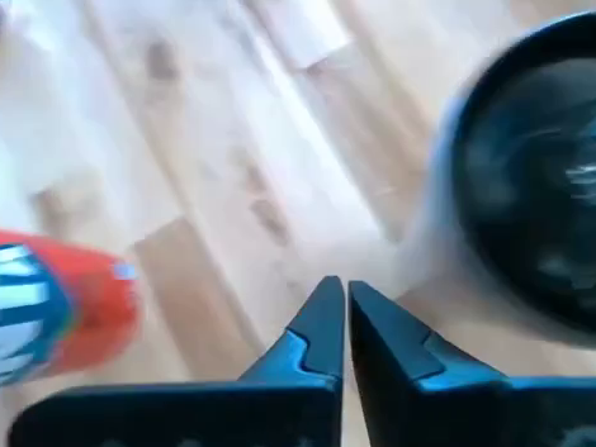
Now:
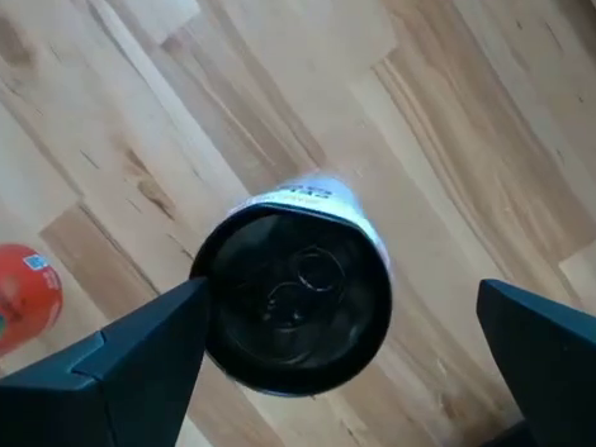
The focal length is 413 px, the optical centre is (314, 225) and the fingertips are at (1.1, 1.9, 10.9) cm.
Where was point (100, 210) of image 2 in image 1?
[205, 228]
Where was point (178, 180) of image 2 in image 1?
[298, 201]
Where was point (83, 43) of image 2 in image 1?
[227, 65]
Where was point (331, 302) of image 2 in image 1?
out of view
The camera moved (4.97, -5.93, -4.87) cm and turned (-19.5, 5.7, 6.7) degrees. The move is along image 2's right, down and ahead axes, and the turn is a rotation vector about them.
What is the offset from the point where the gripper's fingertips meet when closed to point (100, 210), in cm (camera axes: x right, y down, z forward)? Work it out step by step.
Same point in image 1: (205, 228)
Lens distortion: small
Corrected for the turn = (205, 228) rotated by (19.5, -5.7, -6.7) degrees = (145, 97)
Parallax in y = 97 - 210 = -113 px
Pixels from centre = 97 - 225 = -128 px
Depth = (focal length * move down - pixels from centre * move ahead) / parallax = (413 * (-5.93) - (-128) * (-4.87)) / (-113) = (-2449.09 - 623.36) / (-113) = -3072.45 / (-113) = 27.2 cm
Right of the camera = (x - centre x) * depth / focal length = (100 - 314) * 27.2 / 413 = -14.1 cm
Down from the camera = (y - centre y) * depth / focal length = (210 - 225) * 27.2 / 413 = -1.0 cm
From the fingertips = (right, down, depth) - fingertips = (-14.1, -1.0, 27.2) - (1.1, 1.9, 10.9) = (-15.2, -2.9, 16.3) cm
Between the fingers? no
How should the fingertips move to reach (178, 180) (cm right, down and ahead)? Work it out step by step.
Same point in image 1: (298, 201)
Lens distortion: small
Corrected for the turn = (298, 201) rotated by (19.5, -5.7, -6.7) degrees = (241, 55)
Parallax in y = 55 - 180 = -125 px
Pixels from centre = 55 - 225 = -170 px
Depth = (focal length * move down - pixels from centre * move ahead) / parallax = (413 * (-5.93) - (-170) * (-4.87)) / (-125) = (-2449.09 - 827.9) / (-125) = -3276.99 / (-125) = 26.2 cm
Right of the camera = (x - centre x) * depth / focal length = (178 - 314) * 26.2 / 413 = -8.6 cm
Down from the camera = (y - centre y) * depth / focal length = (180 - 225) * 26.2 / 413 = -2.9 cm
From the fingertips = (right, down, depth) - fingertips = (-8.6, -2.9, 26.2) - (1.1, 1.9, 10.9) = (-9.7, -4.8, 15.3) cm
Between the fingers? no
